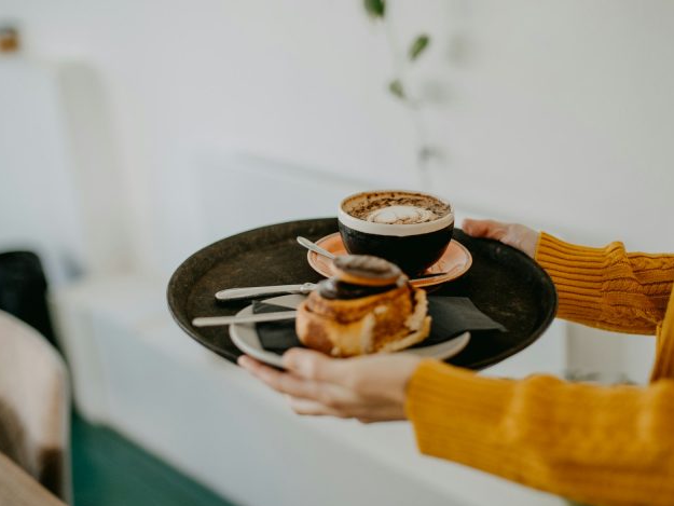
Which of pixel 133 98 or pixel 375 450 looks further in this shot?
pixel 133 98

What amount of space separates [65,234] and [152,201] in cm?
45

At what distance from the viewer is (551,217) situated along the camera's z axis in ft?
4.46

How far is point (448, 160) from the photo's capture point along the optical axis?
149 centimetres

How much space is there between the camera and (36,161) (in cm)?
241

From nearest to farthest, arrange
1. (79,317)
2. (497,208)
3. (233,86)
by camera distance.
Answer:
(497,208) < (233,86) < (79,317)

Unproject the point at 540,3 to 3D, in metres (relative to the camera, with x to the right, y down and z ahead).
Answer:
(0.37, -0.46, 1.24)

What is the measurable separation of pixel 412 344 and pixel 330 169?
112 cm

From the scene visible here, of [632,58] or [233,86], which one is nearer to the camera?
[632,58]

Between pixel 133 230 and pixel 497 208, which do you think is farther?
pixel 133 230

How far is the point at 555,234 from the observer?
1282mm

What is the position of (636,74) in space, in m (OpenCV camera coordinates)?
(0.52, -0.31, 1.16)

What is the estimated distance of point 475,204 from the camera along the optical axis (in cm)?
148

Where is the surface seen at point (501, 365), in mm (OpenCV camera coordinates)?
(357, 243, 1453)

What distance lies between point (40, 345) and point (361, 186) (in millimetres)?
791

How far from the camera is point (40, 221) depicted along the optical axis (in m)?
2.57

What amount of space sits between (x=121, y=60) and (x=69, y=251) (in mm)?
782

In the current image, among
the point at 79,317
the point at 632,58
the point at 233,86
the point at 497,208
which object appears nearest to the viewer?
the point at 632,58

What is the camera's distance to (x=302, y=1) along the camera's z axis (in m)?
1.61

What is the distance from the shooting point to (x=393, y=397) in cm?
57

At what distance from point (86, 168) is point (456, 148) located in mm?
1403

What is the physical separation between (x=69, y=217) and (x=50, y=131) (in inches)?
12.4

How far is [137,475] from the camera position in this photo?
83.7 inches
